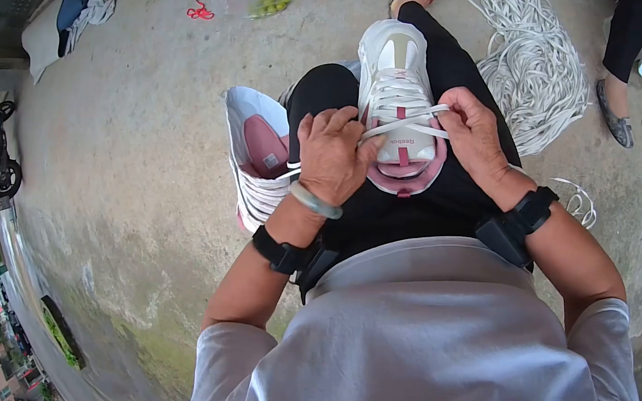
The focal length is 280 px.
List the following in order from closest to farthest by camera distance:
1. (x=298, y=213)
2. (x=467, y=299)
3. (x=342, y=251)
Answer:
(x=467, y=299)
(x=298, y=213)
(x=342, y=251)

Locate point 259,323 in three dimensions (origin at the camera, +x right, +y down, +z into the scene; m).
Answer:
(-0.077, 0.142, 0.304)

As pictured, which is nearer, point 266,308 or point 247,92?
point 266,308

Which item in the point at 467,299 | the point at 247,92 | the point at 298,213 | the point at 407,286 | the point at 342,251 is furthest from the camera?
the point at 247,92

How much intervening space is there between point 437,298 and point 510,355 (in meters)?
0.078

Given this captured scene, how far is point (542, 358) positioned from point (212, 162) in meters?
0.981

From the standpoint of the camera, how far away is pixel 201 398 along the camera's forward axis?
190 mm

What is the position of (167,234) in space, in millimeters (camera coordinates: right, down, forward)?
(-655, 133, 1059)

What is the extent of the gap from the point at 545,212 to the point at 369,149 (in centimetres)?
20.7

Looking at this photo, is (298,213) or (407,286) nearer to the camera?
(407,286)

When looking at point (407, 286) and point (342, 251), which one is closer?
point (407, 286)

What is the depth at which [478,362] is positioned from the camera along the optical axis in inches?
5.88

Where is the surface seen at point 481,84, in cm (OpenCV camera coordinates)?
(24.5, -18.8, 36.4)

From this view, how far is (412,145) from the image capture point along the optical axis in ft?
1.089

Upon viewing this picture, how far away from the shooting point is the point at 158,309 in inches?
47.81

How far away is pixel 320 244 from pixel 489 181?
0.204m

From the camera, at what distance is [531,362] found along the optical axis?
0.428 feet

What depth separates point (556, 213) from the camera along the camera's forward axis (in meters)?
0.213

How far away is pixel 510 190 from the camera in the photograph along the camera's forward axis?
243 millimetres

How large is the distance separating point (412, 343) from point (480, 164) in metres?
0.194

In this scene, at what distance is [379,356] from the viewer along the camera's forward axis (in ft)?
0.577

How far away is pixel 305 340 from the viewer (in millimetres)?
200

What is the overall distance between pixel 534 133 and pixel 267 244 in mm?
710
